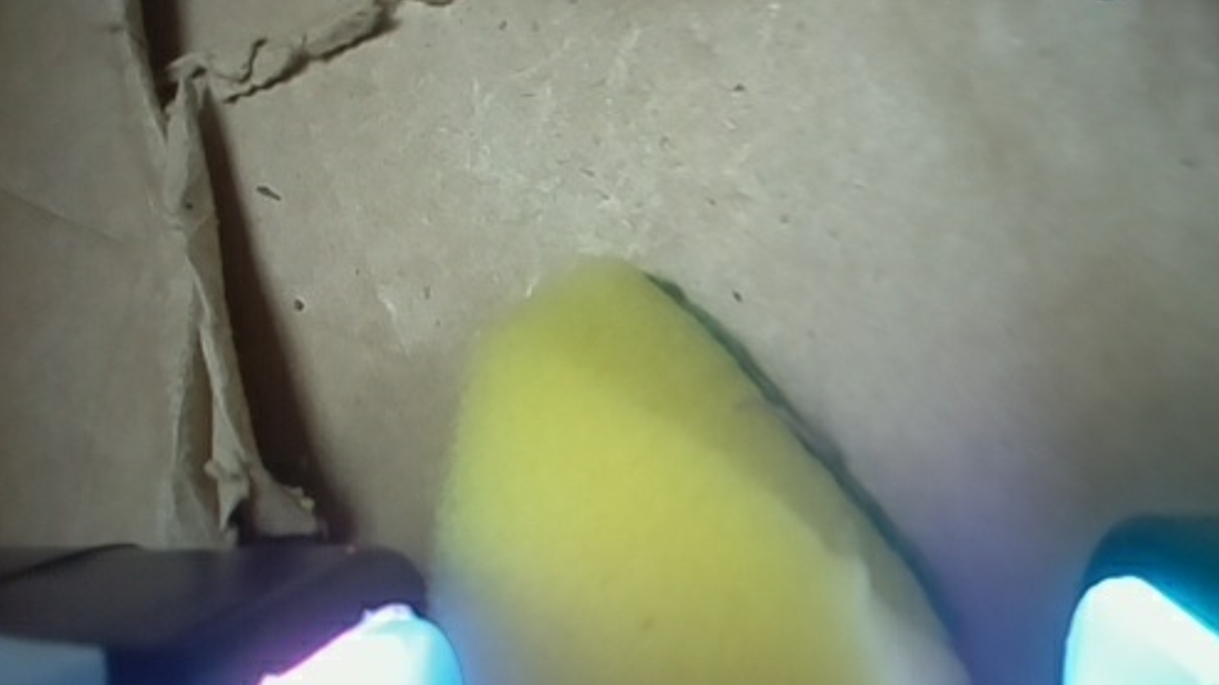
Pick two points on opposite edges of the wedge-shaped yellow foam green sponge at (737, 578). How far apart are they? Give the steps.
True size ≈ 4.8 cm
Opposite edges: (436, 578), (916, 578)
Size in the image = 916 - 436 = 480 px
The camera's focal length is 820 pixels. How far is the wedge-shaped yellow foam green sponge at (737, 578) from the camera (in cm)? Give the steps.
Distance from the camera = focal length * true size / size in the image = 820 * 4.8 / 480 = 8.2 cm
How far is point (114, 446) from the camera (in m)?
0.091
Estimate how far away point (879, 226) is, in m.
0.078
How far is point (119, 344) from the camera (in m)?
0.091
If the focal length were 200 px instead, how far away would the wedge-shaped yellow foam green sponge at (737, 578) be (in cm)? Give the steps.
Distance from the camera = focal length * true size / size in the image = 200 * 4.8 / 480 = 2.0 cm
